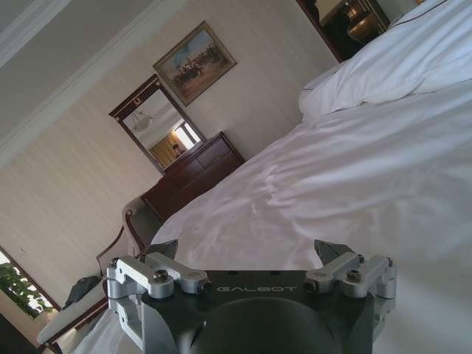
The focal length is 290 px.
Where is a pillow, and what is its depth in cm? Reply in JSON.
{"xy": [422, 55], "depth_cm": 57.6}
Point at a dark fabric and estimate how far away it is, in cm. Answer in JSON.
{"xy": [85, 284], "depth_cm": 337.1}
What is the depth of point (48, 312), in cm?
466.2
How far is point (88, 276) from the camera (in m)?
3.52
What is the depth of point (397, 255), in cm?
27.9
